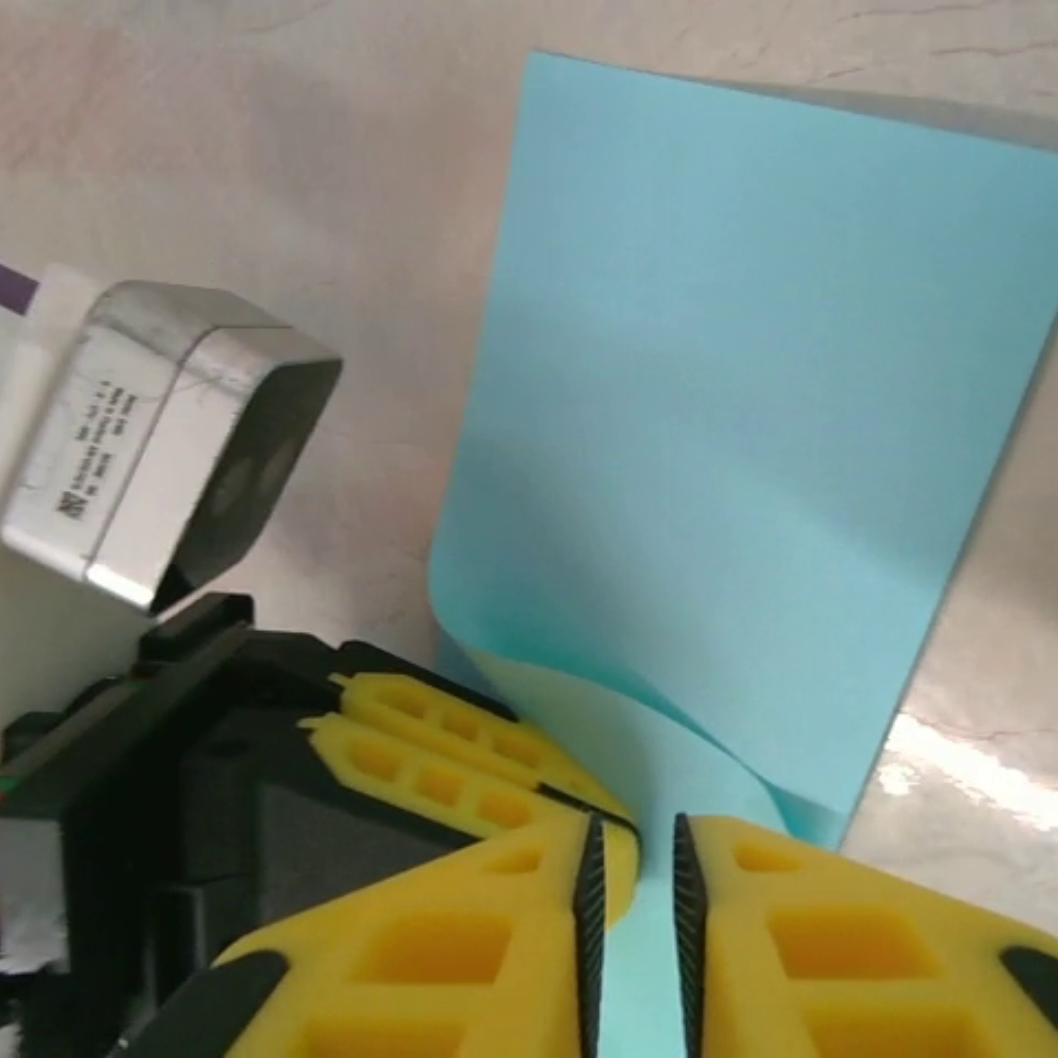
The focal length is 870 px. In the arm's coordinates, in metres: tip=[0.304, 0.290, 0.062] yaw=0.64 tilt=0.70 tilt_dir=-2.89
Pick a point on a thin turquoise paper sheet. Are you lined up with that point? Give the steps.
Thin turquoise paper sheet: at (770, 318)
Spot straight below the gripper: (849, 701)
Gap right in the image ≈ -0.015 m
Gap up in the image ≈ 0.057 m
Image right, in the arm's axes = (cos(yaw), sin(yaw)) = (cos(0.64), sin(0.64)) = (0.802, 0.597)
Image up, in the arm's axes = (-sin(yaw), cos(yaw)) = (-0.597, 0.802)
Move = gap right · image right + gap up · image up = -0.015 · (0.802, 0.597) + 0.057 · (-0.597, 0.802) = (-0.046, 0.037) m
New position = tip + move = (0.304, 0.290) + (-0.046, 0.037) = (0.258, 0.327) m
Distance to move = √((-0.046)² + 0.037²) = 0.059 m
Lined up (within 0.02 m)? 0.059 ≥ 0.02, so no
